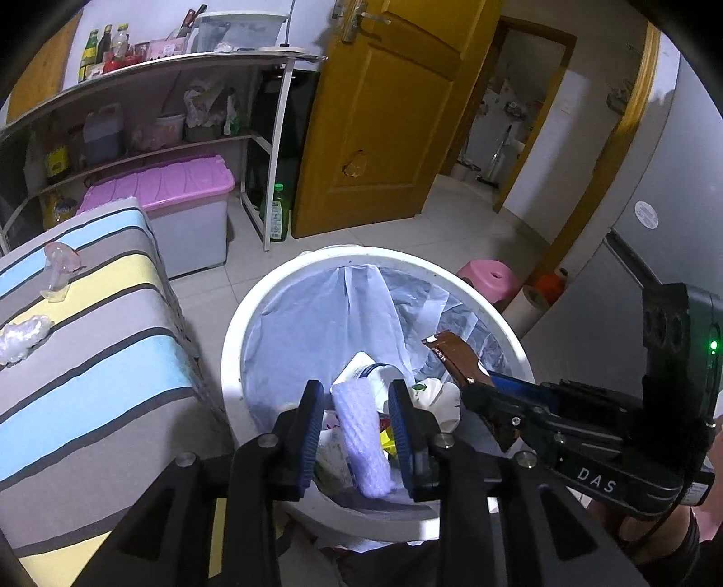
Along the viewing direction, how far away is the green bottle at (277, 212)? about 98.6 centimeters
Find the real distance, not the image one, between the white lined bin at (234, 334) and the pink-lidded storage box at (180, 190). about 74.1 centimeters
How much larger is the depth of the pink stool at (488, 277) than that of the sachet at (451, 351)? about 94.7 centimeters
Taking the white lined bin at (234, 334) as the closer one, how much farther is the yellow door at (383, 112)? about 74.1 centimeters
distance camera the pink-lidded storage box at (180, 190) about 63.2 centimeters
What's the depth to the point at (174, 501)? about 4.7 centimeters
